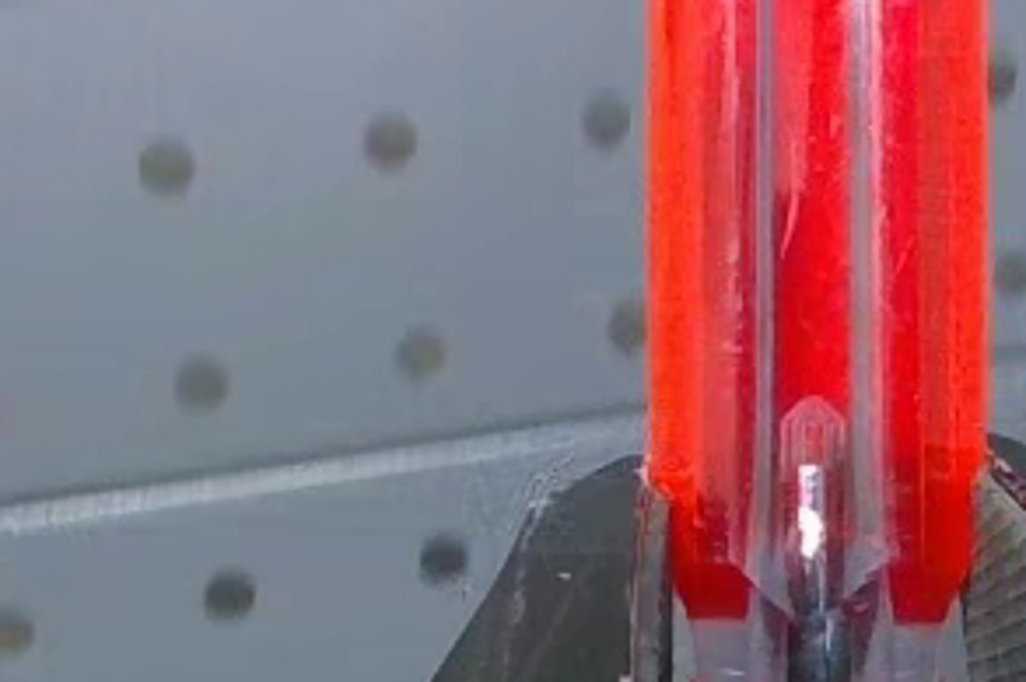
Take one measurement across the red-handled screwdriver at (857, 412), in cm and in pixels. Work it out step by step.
True size ≈ 2.3 cm
Edge pixels: (653, 412), (985, 412)
Size in the image = 985 - 653 = 332 px
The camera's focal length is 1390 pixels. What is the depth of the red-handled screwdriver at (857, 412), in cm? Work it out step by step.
Depth = focal length · true size / size in the image = 1390 · 2.3 / 332 = 9.6 cm
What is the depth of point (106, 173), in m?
0.163
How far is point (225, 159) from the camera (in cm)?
16.6
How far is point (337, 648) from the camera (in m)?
0.176
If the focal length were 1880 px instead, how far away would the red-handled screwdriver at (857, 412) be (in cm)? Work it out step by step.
Depth = focal length · true size / size in the image = 1880 · 2.3 / 332 = 13.0 cm
